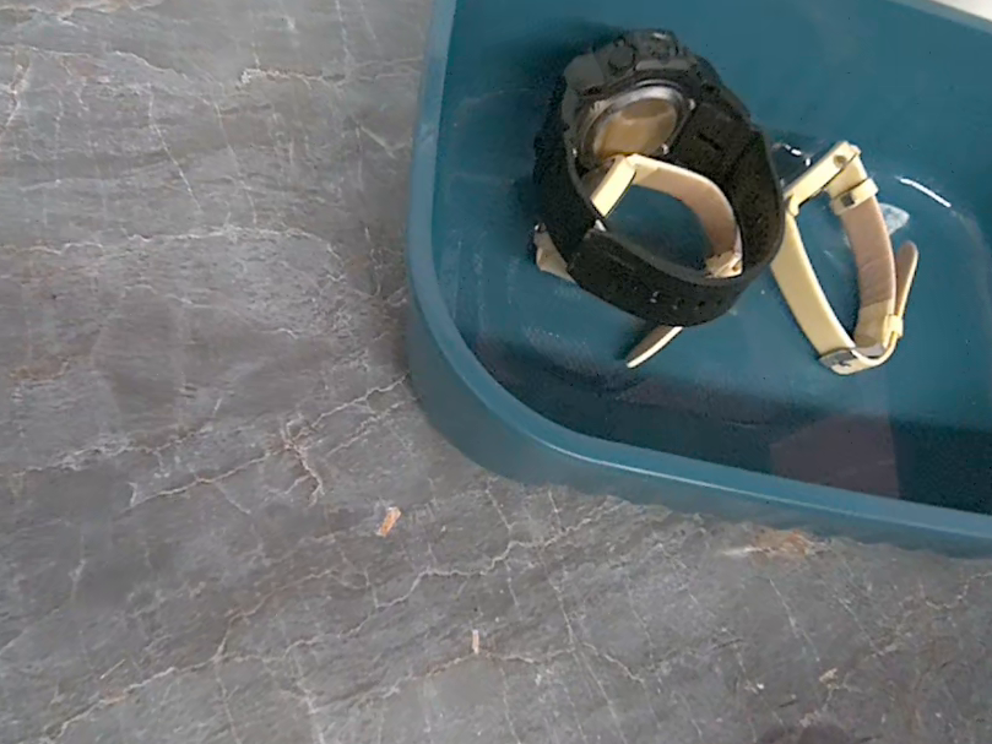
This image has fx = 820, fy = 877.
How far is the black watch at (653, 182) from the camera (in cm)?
23.2
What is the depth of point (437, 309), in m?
0.186
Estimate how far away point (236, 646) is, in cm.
21.4
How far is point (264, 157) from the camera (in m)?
0.265
